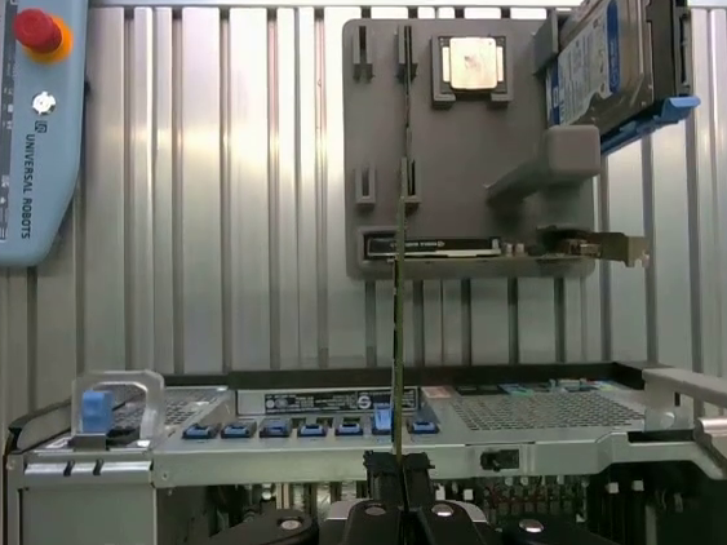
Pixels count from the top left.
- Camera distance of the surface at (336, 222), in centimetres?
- Depth: 42.5 centimeters.
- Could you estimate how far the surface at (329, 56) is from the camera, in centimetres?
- Around 42.9 centimeters.
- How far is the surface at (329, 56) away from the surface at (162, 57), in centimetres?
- It comes to 14.1 centimeters.
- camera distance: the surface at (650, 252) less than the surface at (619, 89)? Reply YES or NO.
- NO
